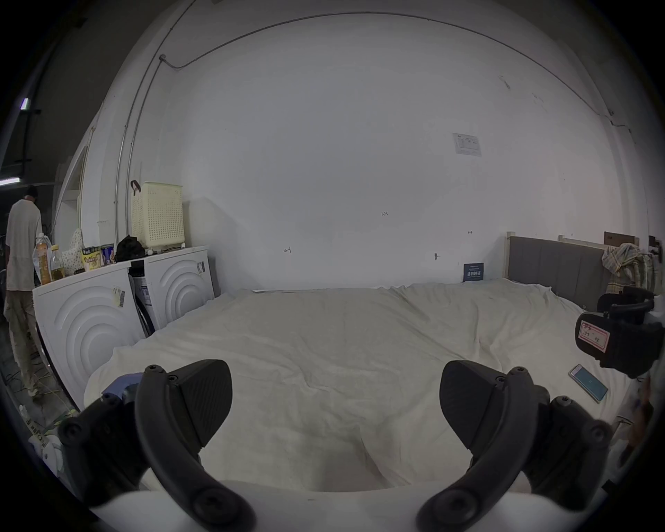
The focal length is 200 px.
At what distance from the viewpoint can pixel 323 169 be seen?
3.857ft

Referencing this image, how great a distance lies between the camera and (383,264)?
4.051 ft

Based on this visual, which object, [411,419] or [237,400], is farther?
[237,400]

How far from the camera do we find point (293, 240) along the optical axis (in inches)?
50.42

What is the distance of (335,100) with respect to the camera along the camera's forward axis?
106.6cm

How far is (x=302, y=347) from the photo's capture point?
0.58m

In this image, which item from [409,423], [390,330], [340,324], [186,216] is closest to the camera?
[409,423]

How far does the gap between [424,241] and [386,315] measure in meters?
0.66

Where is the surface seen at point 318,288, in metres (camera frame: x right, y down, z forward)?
(-0.094, 0.148, 1.314)

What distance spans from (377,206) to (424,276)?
552mm

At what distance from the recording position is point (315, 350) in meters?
0.57

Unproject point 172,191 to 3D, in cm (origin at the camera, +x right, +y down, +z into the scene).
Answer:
(-117.7, -55.5, 106.3)

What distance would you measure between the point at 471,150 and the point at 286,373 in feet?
5.43

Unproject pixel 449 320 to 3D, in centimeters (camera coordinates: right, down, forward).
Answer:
(44.8, 20.8, 65.4)

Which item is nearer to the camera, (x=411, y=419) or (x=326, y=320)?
(x=411, y=419)

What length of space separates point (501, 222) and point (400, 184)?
2.708 feet

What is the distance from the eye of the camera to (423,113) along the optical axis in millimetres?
1007

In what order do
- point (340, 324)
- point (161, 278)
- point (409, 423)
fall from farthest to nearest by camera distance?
1. point (161, 278)
2. point (340, 324)
3. point (409, 423)

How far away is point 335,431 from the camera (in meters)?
0.29

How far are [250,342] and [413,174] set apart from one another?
1271 millimetres

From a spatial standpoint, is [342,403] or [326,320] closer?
[342,403]

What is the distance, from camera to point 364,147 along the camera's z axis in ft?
3.66

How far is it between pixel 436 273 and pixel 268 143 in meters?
1.47
